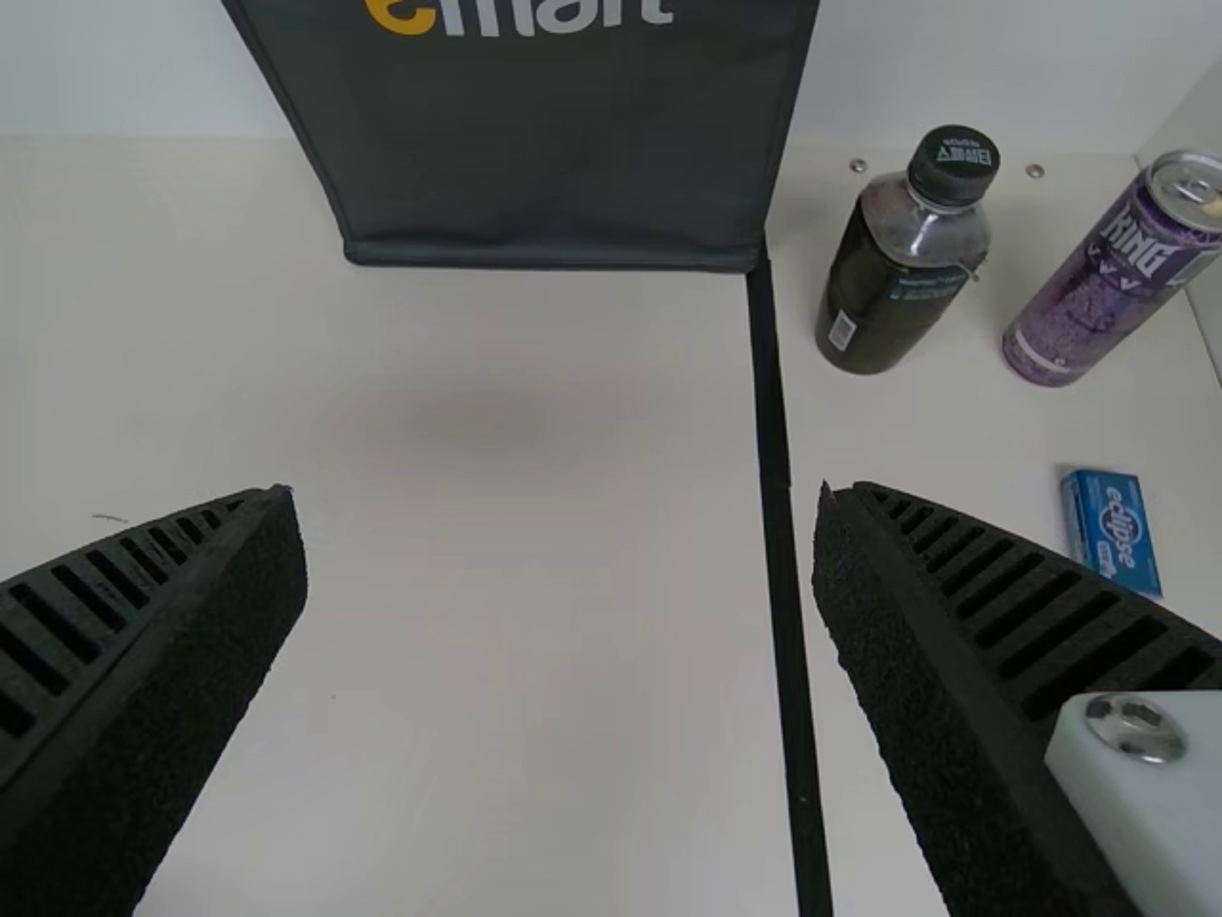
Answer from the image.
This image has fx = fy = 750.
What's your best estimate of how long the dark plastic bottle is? 163 mm
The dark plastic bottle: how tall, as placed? 165 mm
